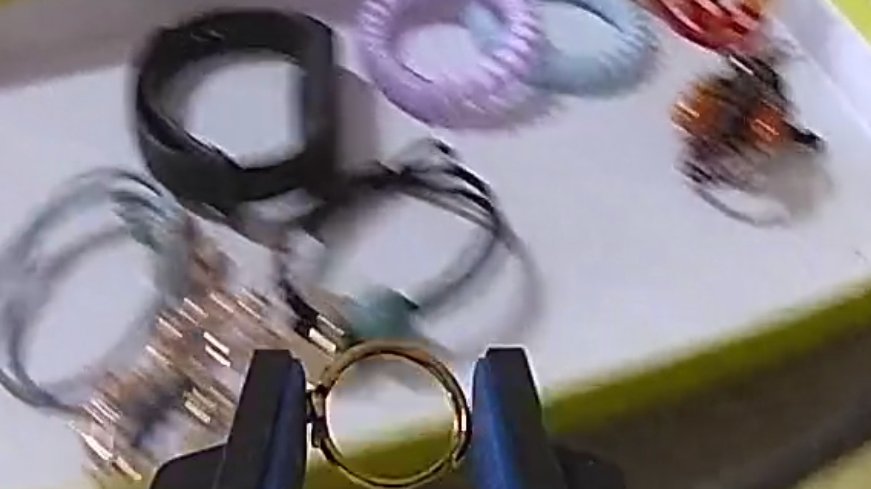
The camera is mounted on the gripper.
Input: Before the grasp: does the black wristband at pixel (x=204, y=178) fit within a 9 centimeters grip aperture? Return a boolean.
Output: true
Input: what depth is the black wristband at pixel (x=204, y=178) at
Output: about 21.3 centimeters
